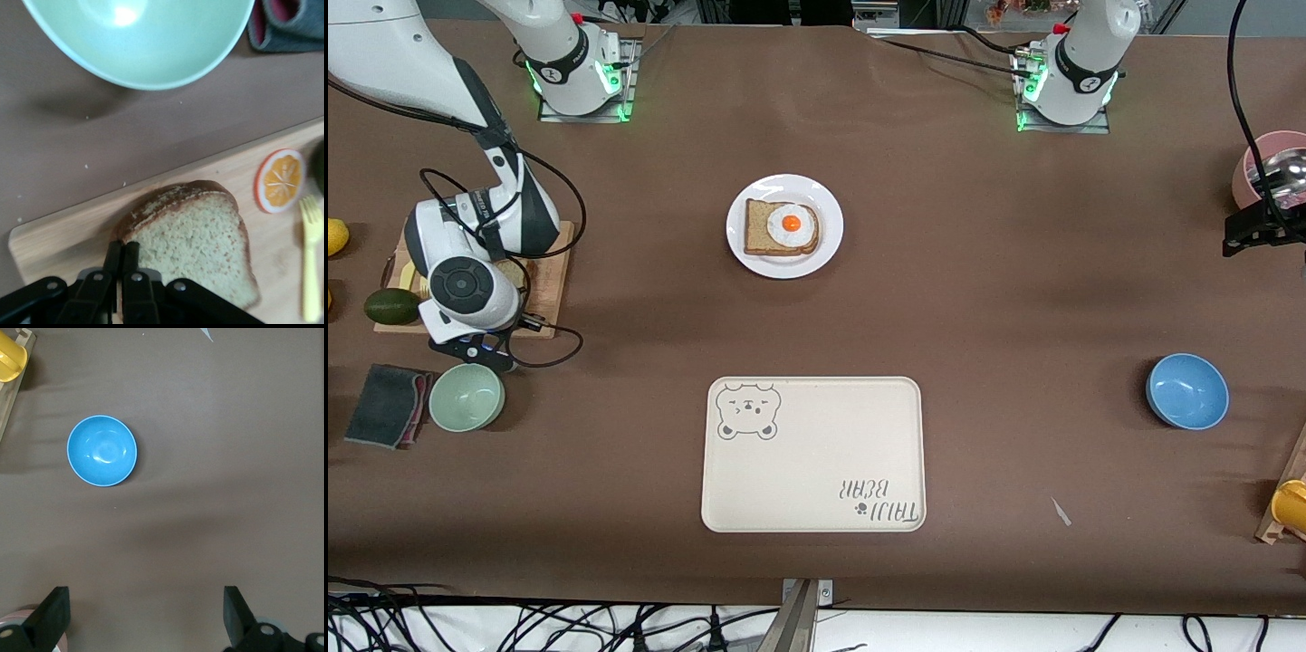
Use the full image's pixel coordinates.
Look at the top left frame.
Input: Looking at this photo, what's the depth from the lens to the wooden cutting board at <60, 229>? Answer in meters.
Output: around 0.163 meters
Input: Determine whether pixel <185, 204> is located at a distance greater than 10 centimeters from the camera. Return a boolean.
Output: true
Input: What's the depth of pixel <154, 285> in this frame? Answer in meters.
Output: around 0.118 meters
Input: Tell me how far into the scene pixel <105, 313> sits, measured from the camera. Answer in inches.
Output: around 4.2 inches
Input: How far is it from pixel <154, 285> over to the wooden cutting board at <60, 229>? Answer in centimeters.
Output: around 7.8 centimeters
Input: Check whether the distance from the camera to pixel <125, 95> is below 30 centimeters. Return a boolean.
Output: true
